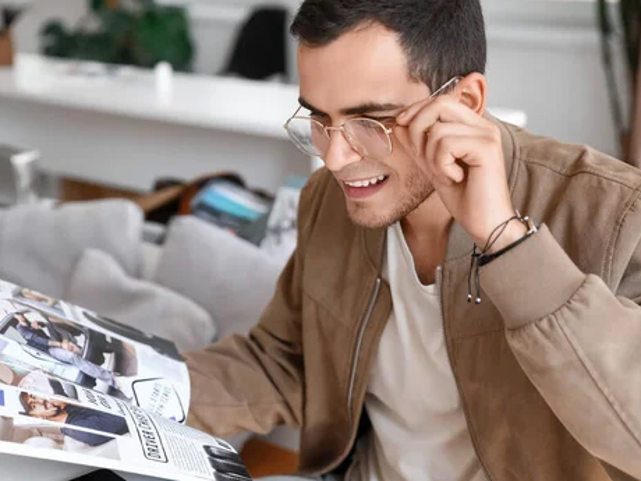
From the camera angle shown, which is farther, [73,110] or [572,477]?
[73,110]

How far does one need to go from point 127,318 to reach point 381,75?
1125mm

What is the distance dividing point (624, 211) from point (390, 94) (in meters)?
0.29

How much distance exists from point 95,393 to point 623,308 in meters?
0.56

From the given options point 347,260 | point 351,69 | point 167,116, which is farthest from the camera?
point 167,116

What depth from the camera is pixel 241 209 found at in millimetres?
2430

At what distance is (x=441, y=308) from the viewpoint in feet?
4.08

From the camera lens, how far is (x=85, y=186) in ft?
13.6

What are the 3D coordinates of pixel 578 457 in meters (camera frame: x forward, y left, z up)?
(1.15, -0.30, -0.25)

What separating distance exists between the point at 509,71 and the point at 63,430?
3.19 meters

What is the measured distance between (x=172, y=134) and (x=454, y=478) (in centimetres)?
238

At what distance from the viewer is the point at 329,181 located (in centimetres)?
145

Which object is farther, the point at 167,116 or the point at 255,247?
the point at 167,116

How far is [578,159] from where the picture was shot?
119cm

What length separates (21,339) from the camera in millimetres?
1089

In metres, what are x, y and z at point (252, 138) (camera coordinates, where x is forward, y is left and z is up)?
(3.21, 0.22, 0.33)

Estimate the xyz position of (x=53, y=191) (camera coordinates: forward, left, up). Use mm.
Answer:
(4162, 1113, 204)

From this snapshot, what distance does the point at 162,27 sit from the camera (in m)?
4.85

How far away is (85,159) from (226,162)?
78 cm

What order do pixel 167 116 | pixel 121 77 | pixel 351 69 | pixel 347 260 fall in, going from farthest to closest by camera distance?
pixel 121 77
pixel 167 116
pixel 347 260
pixel 351 69

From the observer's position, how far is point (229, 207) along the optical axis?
2434 millimetres

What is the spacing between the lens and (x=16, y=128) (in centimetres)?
408
